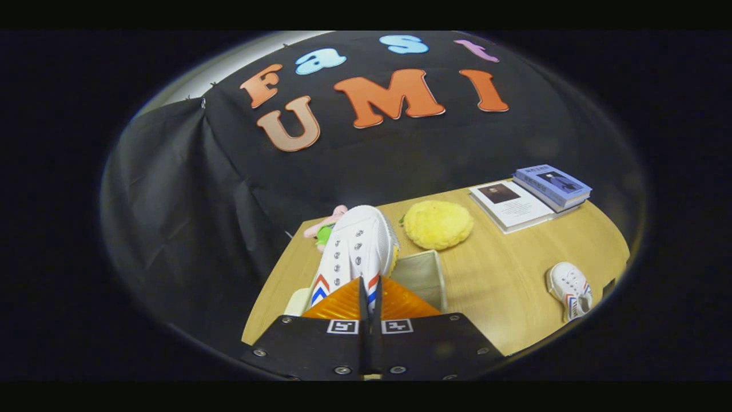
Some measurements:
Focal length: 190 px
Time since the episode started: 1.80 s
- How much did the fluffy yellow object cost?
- I can't tell its price from the photo.
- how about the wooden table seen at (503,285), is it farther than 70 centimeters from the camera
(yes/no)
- no
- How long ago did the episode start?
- The episode started 1.80 s ago.
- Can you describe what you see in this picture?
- My gripper is at a white shoe over a wooden table that also holds a fluffy yellow object, books and another shoe, with colourful letters on a black cloth behind.
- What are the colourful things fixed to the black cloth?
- Letters
